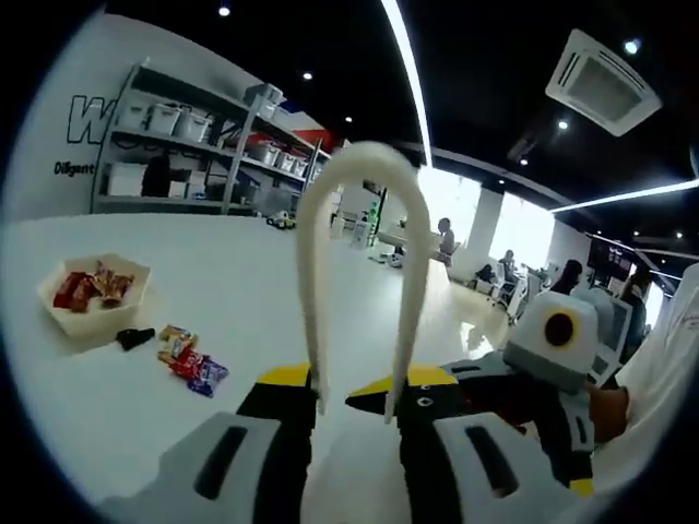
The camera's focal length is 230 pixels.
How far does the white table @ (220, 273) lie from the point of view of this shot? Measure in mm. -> 400
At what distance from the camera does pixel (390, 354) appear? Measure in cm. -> 31.1
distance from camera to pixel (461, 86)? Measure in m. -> 2.084
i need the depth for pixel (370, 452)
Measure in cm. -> 14.3
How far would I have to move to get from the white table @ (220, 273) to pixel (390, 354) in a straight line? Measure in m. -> 0.348
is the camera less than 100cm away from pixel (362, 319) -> yes
